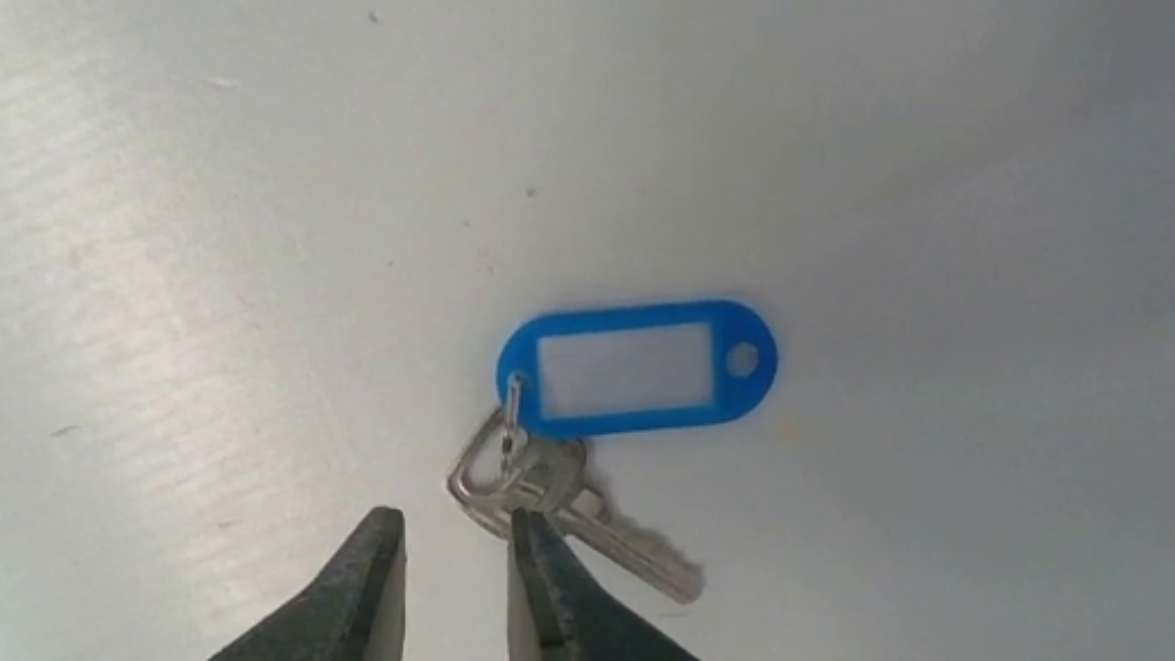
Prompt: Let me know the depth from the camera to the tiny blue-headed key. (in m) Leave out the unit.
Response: 0.171

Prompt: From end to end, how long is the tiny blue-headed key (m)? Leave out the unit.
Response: 0.049

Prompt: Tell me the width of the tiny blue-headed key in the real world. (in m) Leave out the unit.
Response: 0.022

